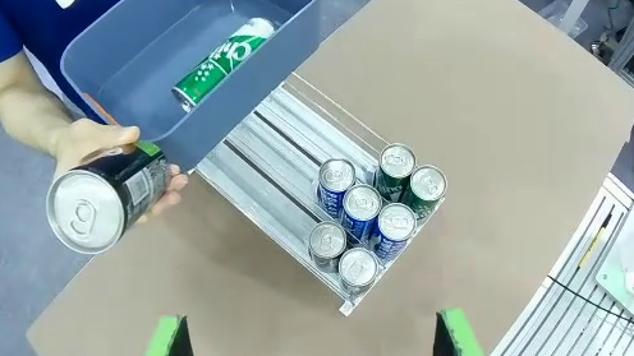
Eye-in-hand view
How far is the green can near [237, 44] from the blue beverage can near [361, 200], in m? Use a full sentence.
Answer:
From the green can near [237, 44] to the blue beverage can near [361, 200] it is 0.261 m.
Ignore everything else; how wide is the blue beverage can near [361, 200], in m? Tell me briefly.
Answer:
The blue beverage can near [361, 200] is roughly 0.046 m across.
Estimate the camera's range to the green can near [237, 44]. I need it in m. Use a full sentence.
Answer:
The scene depth at the green can near [237, 44] is 0.562 m.
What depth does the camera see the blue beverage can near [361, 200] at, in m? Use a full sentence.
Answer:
The distance between the camera and the blue beverage can near [361, 200] comes out to 0.610 m.
